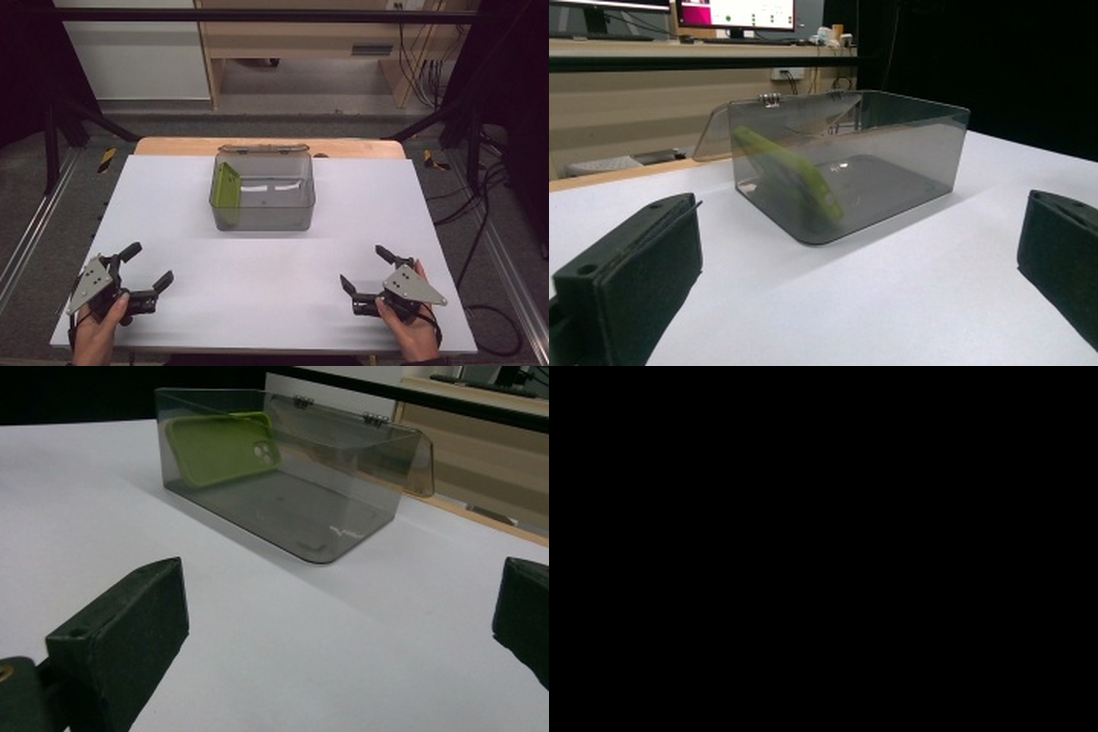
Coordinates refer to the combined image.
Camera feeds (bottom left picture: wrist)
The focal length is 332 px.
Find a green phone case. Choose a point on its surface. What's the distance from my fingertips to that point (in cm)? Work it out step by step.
Where the fingertips would meet: pixel (336, 574), depth ≈ 11.2 cm
Green phone case: pixel (220, 447), depth ≈ 29.0 cm
Forward = object depth − fingertip depth = 29.0 − 11.2 = 17.8 cm
Right of the fingertips ≈ -8.8 cm
Down from the fingertips ≈ -9.8 cm
Distance = √(forward² + right² + down²) = √(17.8² + (-8.8)² + (-9.8)²) = 22.1 cm
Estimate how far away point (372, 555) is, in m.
0.306
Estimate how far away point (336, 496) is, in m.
0.247
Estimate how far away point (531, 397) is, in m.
1.309
